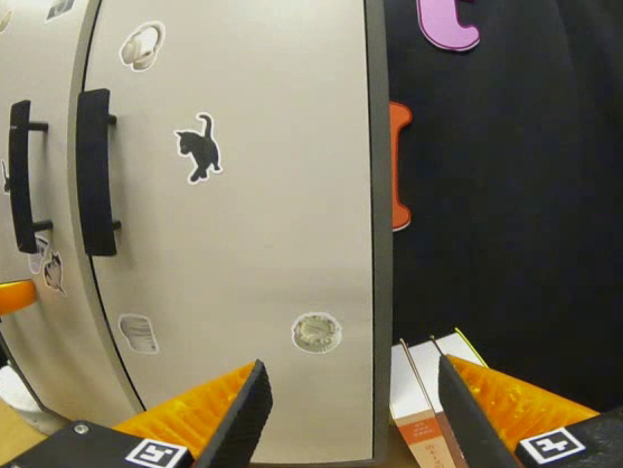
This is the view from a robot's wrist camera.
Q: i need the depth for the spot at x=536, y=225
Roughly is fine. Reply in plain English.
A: The range from the camera to the spot at x=536, y=225 is 80 cm.
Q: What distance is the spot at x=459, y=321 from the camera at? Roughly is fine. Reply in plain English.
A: The spot at x=459, y=321 is at a depth of 89 cm.
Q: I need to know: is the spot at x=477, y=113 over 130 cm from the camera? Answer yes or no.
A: no
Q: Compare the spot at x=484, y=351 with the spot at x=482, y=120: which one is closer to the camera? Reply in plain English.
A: Between the spot at x=484, y=351 and the spot at x=482, y=120, the lens is nearest to the spot at x=482, y=120.
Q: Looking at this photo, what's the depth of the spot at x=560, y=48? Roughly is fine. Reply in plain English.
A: The z-distance from the camera to the spot at x=560, y=48 is 69 cm.
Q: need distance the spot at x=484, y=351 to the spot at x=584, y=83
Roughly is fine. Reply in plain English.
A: The segment joining the spot at x=484, y=351 and the spot at x=584, y=83 has a length of 91 cm.
